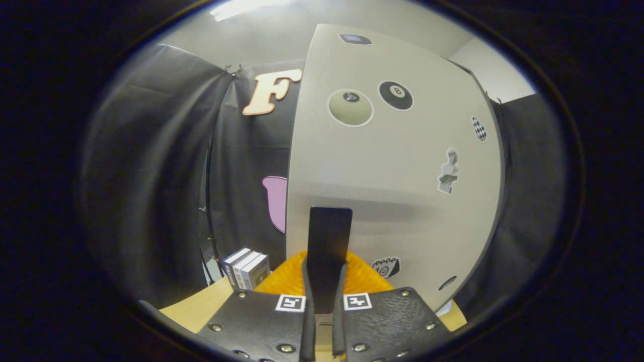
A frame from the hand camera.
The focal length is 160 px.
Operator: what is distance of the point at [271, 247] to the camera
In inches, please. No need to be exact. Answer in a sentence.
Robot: The z-distance from the camera to the point at [271, 247] is 28 in.
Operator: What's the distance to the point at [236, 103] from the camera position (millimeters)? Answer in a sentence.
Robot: The estimated depth of the point at [236, 103] from the camera is 669 mm.
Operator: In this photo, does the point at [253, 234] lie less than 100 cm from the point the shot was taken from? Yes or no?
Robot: Yes
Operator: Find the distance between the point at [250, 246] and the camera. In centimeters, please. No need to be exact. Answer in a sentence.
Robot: The point at [250, 246] is at a depth of 72 cm.
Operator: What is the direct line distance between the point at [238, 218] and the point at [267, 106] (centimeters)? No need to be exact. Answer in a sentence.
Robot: In the real scene, the point at [238, 218] and the point at [267, 106] are separated by 64 cm, point to point.
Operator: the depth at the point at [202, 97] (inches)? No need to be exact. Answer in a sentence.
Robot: Looking through the camera, the point at [202, 97] is about 21 in away.
